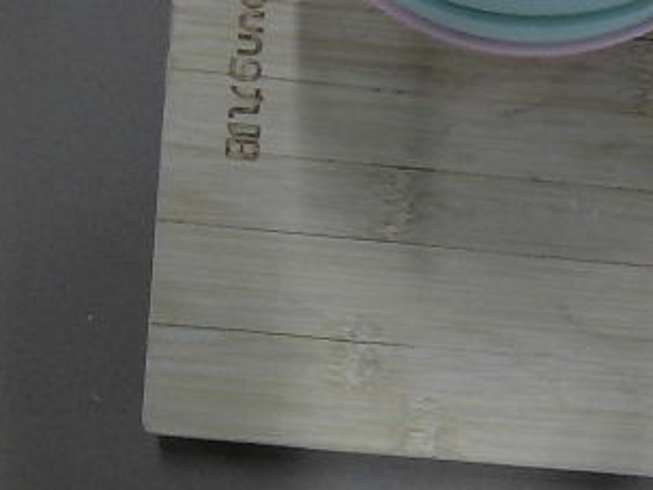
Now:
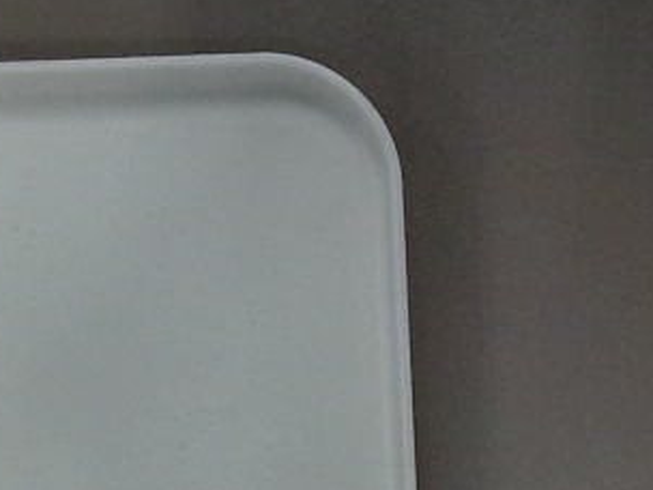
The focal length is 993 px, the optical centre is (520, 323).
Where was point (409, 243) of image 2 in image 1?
out of view
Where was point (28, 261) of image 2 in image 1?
out of view
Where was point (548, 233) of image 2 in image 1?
out of view
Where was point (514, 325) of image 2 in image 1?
out of view
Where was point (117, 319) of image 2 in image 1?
out of view
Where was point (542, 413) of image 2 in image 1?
out of view
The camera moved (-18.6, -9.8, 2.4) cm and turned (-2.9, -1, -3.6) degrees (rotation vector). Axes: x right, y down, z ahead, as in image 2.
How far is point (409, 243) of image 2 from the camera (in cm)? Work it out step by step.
Same point in image 1: out of view, so can't triangulate
Estimated depth ≈ 27.0 cm
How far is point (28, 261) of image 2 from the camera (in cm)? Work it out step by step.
Same point in image 1: out of view, so can't triangulate
Estimated depth ≈ 27.0 cm
